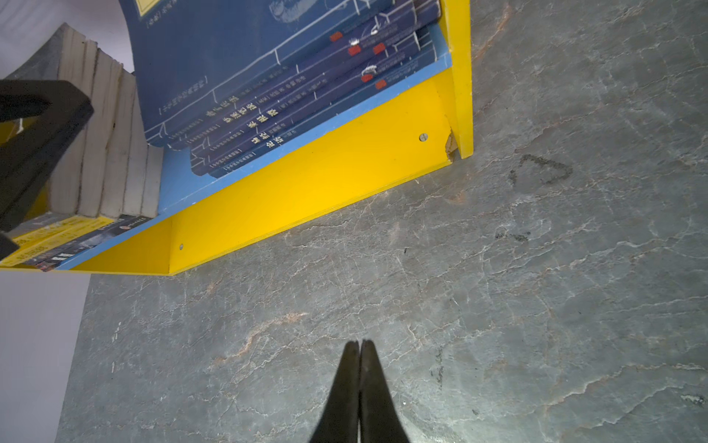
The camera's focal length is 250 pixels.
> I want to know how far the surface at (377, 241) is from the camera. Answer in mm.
291 mm or so.
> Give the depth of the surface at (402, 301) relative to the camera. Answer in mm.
Maybe 264 mm.
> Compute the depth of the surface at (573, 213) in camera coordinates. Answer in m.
The surface at (573, 213) sits about 0.220 m away.
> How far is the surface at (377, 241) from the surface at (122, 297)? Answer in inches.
They're about 21.4 in apart.
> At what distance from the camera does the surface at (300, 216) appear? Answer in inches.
13.2 in.
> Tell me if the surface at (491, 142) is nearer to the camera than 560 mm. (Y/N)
Y
